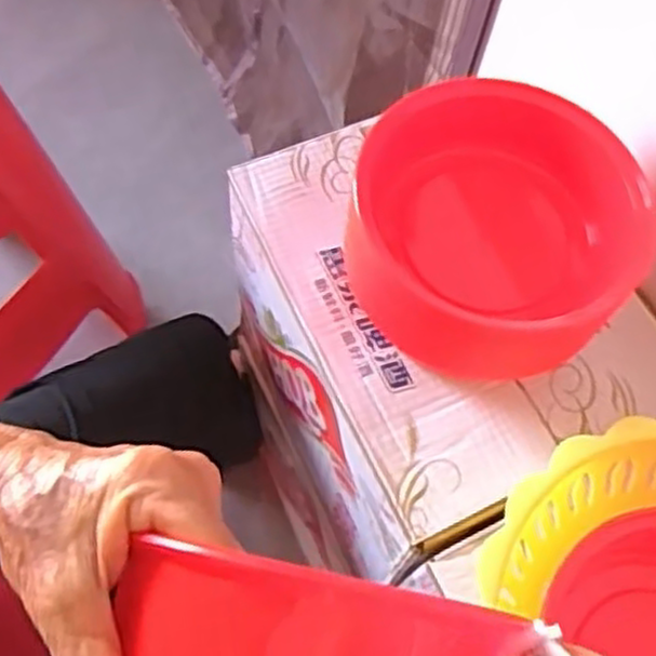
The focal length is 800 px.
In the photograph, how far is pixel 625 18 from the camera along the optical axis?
2.090 ft

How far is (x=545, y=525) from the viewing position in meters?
0.48

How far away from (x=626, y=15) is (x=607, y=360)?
0.966 feet

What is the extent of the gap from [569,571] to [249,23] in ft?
3.42

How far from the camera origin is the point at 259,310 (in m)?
0.69

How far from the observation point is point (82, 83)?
4.551ft

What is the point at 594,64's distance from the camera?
0.69 meters

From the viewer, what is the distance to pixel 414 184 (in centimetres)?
54.0

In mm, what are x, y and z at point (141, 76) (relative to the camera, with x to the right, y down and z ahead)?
(-343, -464, 1393)

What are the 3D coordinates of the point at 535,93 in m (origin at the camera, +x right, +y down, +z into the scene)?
(0.131, -0.150, 0.493)

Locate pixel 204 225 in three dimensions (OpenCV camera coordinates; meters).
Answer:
(-0.195, -0.167, 1.240)

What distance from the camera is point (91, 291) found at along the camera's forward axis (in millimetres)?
952

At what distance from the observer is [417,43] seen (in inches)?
27.96

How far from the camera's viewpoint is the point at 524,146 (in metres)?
0.51

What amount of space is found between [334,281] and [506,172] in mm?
140
